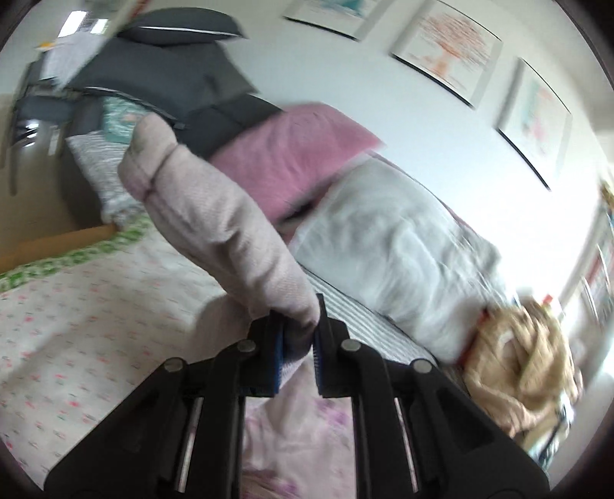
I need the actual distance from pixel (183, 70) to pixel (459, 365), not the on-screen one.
173.7 centimeters

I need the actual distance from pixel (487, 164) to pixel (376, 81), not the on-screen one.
71.3 centimeters

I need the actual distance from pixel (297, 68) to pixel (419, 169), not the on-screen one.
81.8 centimeters

